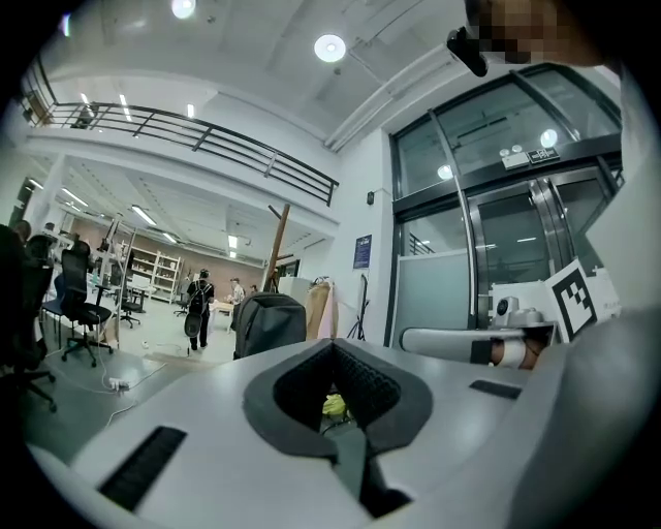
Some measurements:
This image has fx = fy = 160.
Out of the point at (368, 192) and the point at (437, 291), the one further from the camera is the point at (368, 192).
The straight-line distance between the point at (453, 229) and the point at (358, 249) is 1.25 metres.
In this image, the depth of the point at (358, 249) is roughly 2.22 metres.
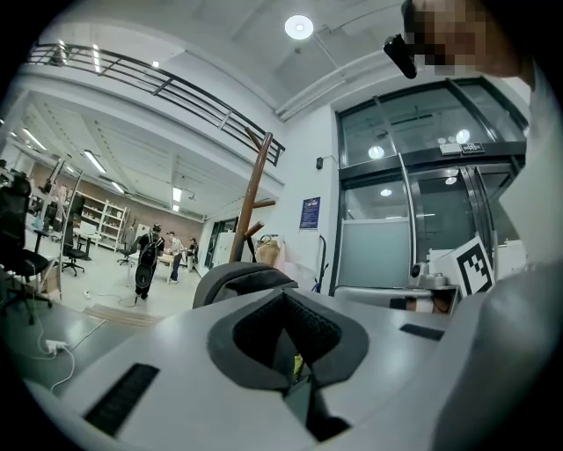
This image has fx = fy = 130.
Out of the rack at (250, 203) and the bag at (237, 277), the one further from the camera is the rack.
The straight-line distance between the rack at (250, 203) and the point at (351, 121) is 3.30 metres.
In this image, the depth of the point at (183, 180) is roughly 2.87 metres.
